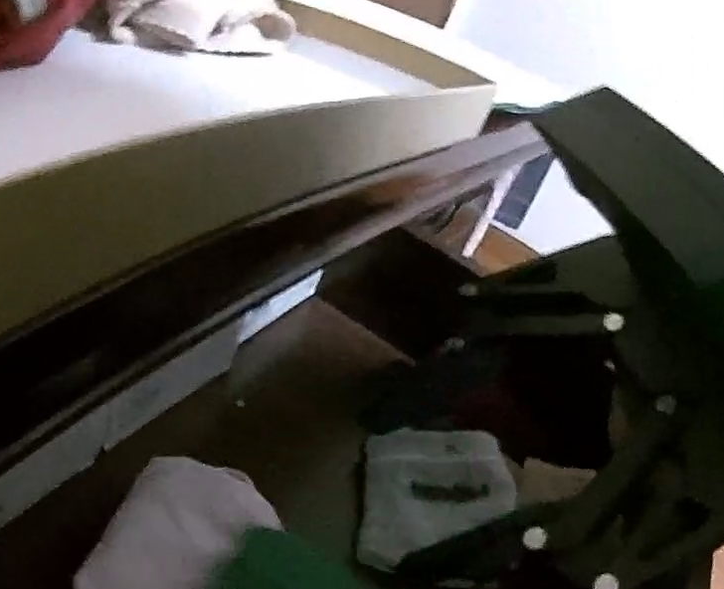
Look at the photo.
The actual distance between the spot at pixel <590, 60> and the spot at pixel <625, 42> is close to 0.14 m.
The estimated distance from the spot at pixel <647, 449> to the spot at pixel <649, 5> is 1.93 m.
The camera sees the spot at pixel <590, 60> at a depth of 1.76 m.
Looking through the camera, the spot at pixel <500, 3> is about 1.80 m away.
